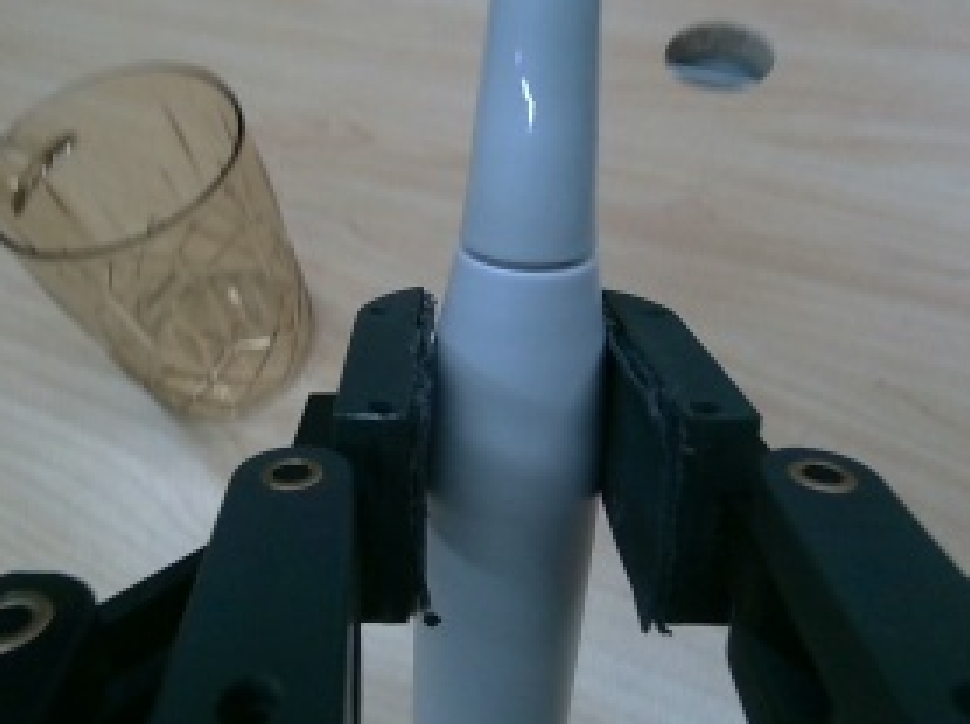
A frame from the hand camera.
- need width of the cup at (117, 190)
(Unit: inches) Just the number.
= 2.9
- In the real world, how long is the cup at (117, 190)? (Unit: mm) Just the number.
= 117
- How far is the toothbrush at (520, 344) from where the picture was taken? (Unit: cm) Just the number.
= 8.7
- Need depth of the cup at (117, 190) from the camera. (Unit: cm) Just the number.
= 26.7
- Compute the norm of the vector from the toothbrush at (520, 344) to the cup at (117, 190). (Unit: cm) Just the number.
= 22.3
